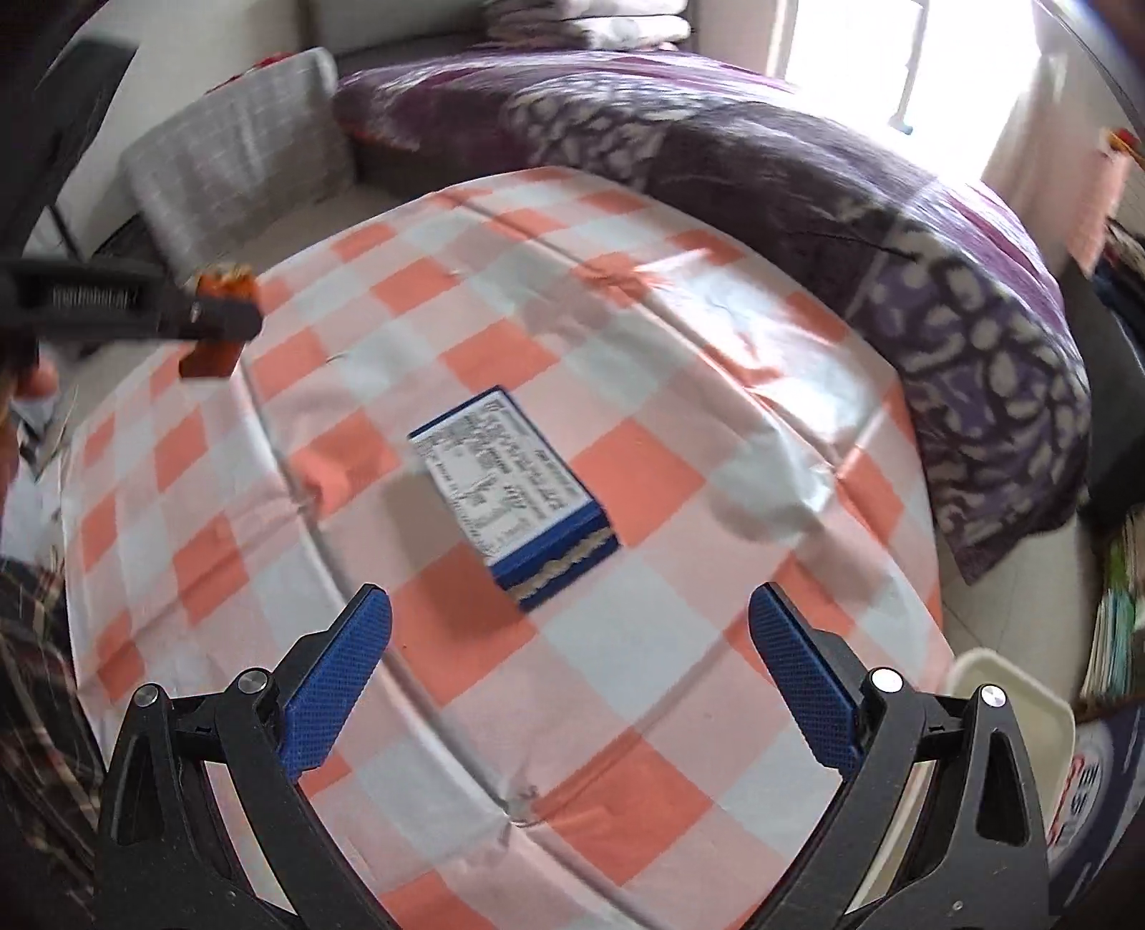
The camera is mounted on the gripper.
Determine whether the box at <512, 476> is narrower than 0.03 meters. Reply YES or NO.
NO
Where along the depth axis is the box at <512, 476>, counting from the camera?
The depth is 7.9 inches.
